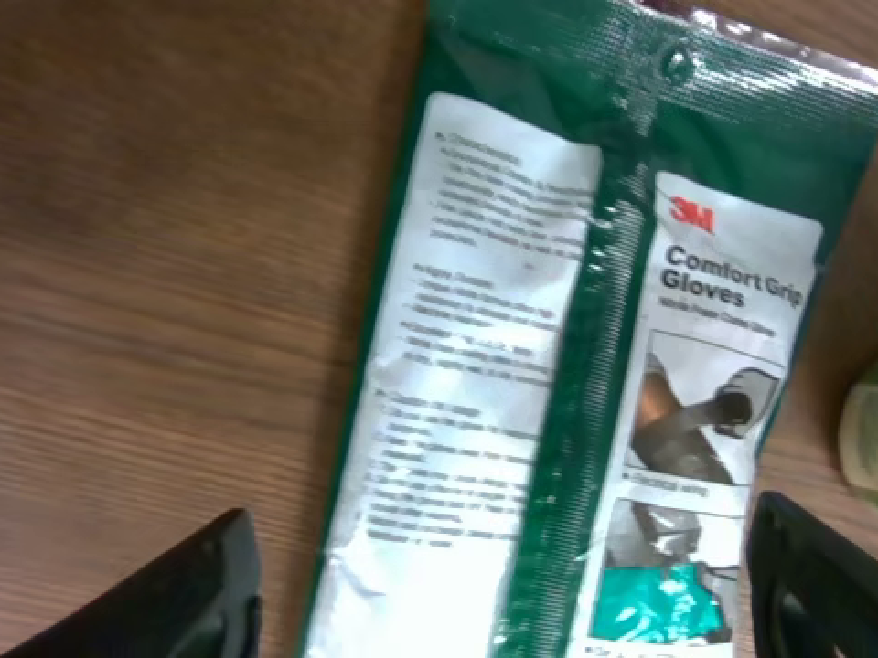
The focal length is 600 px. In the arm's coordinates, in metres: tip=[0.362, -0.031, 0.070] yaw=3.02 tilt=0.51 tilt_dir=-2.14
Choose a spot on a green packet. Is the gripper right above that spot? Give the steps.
Green packet: at (641, 143)
Spot straight below the gripper: (428, 454)
Error right in the picture ≈ 0.061 m
Error up in the picture ≈ 0.088 m
Picture right, in the arm's axes = (cos(yaw), sin(yaw)) = (cos(3.02), sin(3.02)) = (-0.993, 0.121)
Picture up, in the arm's axes = (-sin(yaw), cos(yaw)) = (-0.121, -0.993)
Move = error right × picture right + error up × picture up = 0.061 × (-0.993, 0.121) + 0.088 × (-0.121, -0.993) = (-0.071, -0.080) m
New position = tip + move = (0.362, -0.031) + (-0.071, -0.080) = (0.291, -0.111) m
Length of the move = √((-0.071)² + (-0.080)²) = 0.107 m
Lined up (within 0.02 m)? 0.107 ≥ 0.02, so no
